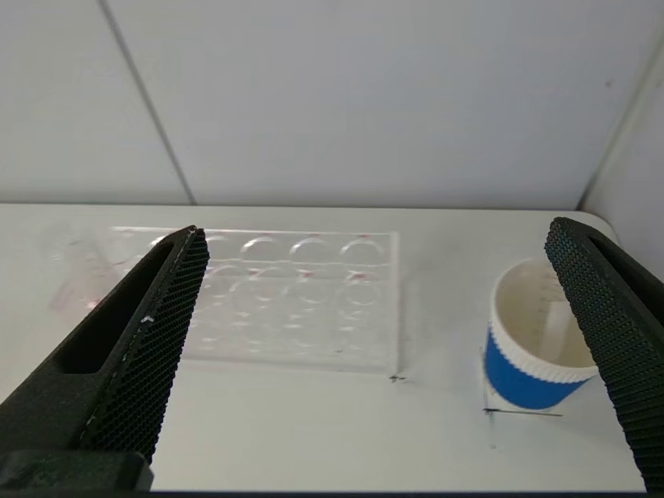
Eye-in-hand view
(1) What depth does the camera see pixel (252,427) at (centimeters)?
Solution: Somewhere near 31.7 cm.
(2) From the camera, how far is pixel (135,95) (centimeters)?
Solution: Depth: 39.2 cm.
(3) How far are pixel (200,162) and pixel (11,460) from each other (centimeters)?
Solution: That's roughly 40.7 cm.
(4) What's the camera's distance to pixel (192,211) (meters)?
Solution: I'd say 0.468 m.
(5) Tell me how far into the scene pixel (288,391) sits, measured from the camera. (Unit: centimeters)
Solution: I'd estimate 33.2 cm.
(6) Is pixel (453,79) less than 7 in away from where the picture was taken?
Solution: Nope
